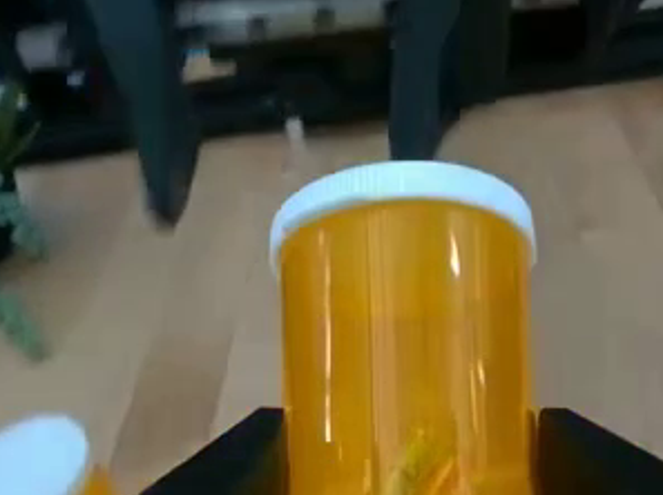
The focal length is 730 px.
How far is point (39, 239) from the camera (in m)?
0.488
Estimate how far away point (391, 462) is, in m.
0.096
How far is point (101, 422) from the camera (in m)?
0.360
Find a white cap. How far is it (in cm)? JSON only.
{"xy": [27, 476], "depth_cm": 25.4}
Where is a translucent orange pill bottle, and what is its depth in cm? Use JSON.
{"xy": [402, 237], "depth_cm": 10.3}
